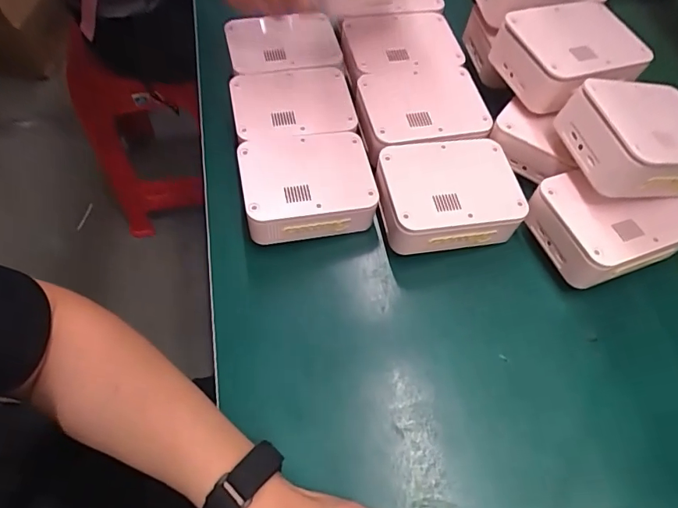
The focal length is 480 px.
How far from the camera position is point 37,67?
149.4 cm

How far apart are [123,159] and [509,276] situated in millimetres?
991

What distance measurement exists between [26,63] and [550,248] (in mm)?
1661

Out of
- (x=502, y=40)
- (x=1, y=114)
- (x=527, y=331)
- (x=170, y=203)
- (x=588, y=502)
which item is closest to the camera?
(x=588, y=502)

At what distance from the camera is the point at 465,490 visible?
1.259 ft

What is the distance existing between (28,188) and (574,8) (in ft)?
5.575

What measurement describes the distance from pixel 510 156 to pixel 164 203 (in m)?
1.028

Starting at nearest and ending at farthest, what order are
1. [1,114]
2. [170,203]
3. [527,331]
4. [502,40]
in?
[527,331] → [502,40] → [170,203] → [1,114]

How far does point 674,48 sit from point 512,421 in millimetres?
633

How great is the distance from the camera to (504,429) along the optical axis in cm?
40.6

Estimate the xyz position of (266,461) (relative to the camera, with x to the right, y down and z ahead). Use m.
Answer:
(-0.053, 0.153, 0.357)

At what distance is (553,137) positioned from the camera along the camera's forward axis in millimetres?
466

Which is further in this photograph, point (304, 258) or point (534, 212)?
point (304, 258)

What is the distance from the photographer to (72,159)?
1.569 m

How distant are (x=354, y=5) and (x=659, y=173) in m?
0.352

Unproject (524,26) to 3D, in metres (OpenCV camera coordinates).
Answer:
(0.183, -0.224, 0.475)

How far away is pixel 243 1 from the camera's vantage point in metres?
0.524

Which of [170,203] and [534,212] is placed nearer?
[534,212]

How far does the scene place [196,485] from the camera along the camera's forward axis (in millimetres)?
344

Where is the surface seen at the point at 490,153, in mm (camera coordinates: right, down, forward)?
(151, -100, 484)

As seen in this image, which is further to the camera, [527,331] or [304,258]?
[304,258]

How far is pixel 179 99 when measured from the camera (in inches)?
36.70

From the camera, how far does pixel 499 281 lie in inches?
18.33
